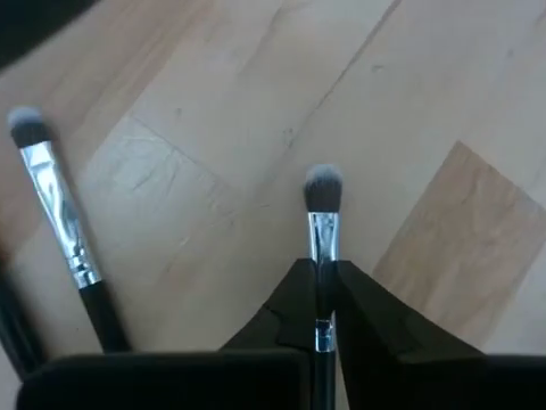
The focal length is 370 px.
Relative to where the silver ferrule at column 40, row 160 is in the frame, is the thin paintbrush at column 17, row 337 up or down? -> down
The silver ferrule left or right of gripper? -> left
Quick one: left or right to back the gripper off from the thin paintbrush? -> right
